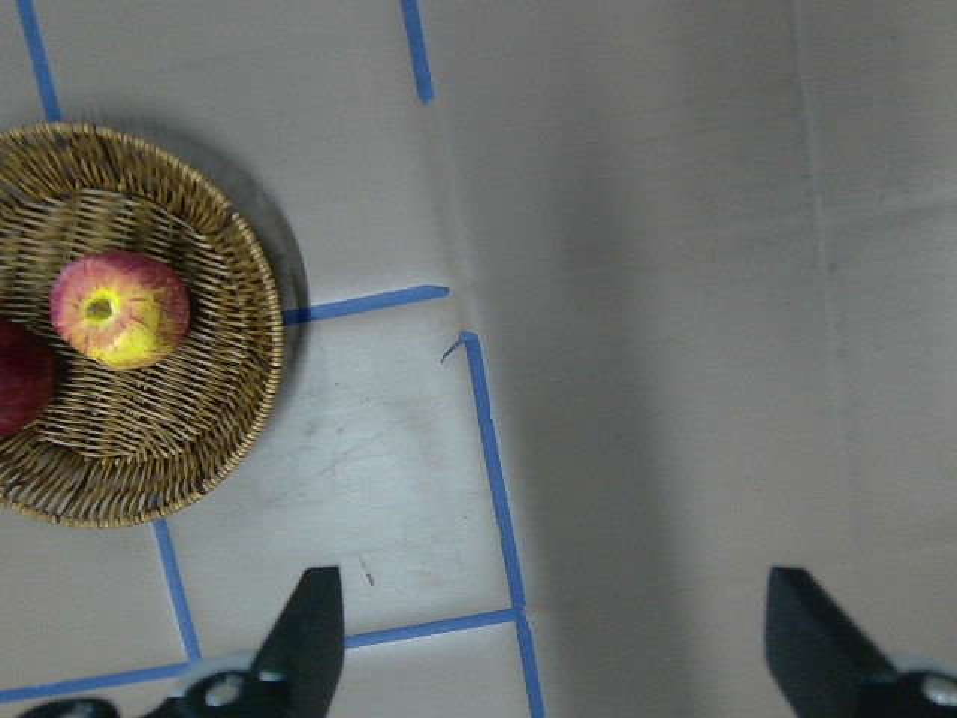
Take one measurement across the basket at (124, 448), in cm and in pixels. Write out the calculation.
Actual size ≈ 23.5 cm
Opposite edges: (141, 139), (141, 521)
Size in the image = 521 - 139 = 382 px
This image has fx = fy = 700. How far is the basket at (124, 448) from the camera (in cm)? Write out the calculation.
Distance = focal length · actual size / size in the image = 700 · 23.5 / 382 = 43.1 cm
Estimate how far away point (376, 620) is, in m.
0.505
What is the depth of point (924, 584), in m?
0.504
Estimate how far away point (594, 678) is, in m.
0.515
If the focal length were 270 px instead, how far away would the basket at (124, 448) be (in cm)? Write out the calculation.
Distance = focal length · actual size / size in the image = 270 · 23.5 / 382 = 16.6 cm
